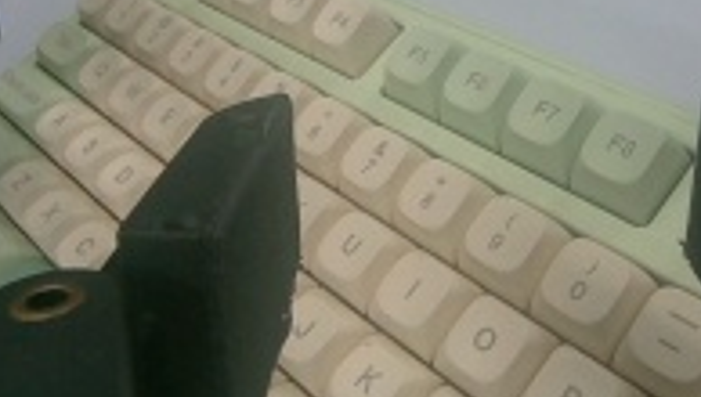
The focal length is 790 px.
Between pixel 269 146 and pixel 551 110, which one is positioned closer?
pixel 269 146

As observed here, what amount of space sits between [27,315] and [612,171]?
4.31 inches

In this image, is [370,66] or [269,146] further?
[370,66]

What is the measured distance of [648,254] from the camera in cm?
14.4

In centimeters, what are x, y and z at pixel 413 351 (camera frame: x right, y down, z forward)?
(1.3, 3.0, 15.4)

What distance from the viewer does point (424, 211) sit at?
0.163 meters

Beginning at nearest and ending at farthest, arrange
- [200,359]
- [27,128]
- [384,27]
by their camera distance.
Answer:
[200,359] → [384,27] → [27,128]

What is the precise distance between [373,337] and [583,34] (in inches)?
4.65

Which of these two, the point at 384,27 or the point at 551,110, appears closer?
the point at 551,110

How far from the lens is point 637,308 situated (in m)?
0.135

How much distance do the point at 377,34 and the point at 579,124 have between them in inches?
2.58

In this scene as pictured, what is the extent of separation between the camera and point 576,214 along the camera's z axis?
6.09 inches

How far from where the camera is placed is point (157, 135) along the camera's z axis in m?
0.214

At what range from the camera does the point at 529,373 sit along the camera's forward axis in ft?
0.458

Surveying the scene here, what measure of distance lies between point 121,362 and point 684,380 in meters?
0.095

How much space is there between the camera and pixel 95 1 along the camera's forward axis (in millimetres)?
257

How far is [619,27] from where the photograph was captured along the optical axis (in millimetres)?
218

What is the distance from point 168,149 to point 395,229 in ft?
0.235

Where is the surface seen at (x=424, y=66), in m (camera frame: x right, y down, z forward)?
(0.018, -0.031, 0.182)

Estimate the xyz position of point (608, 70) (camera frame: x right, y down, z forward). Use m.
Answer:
(0.072, -0.036, 0.210)

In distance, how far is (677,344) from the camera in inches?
5.02

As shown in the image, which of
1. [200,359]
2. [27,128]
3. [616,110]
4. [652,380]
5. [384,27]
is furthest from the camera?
[27,128]
